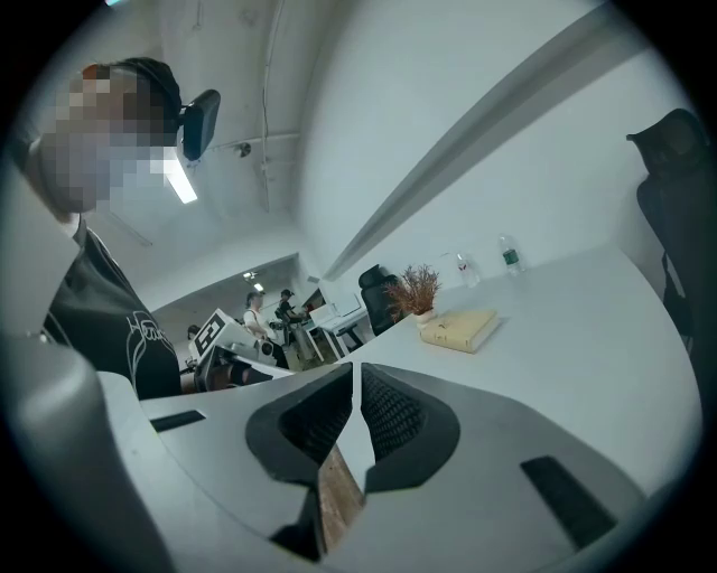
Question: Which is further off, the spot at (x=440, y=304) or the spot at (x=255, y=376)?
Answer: My answer is the spot at (x=440, y=304).

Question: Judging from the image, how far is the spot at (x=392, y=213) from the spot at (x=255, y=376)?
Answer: That's roughly 128.5cm.

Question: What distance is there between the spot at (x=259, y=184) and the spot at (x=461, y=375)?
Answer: Around 311.1cm.

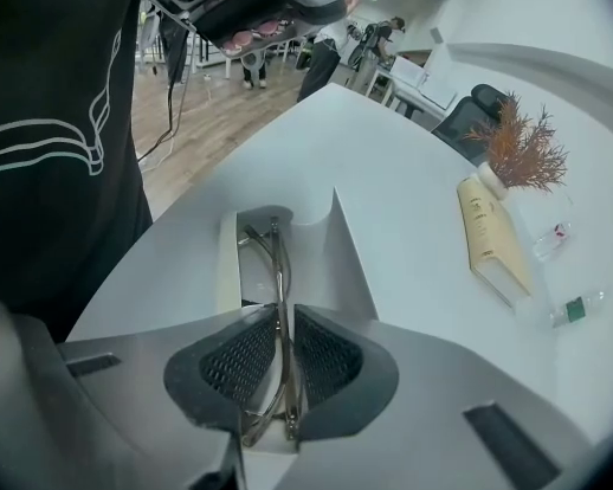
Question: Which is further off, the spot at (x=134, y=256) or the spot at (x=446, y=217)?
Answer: My answer is the spot at (x=446, y=217).

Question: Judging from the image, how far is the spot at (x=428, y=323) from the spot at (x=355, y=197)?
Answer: That's roughly 15.9cm.

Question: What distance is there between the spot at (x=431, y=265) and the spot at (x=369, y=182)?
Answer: Around 13.1cm.

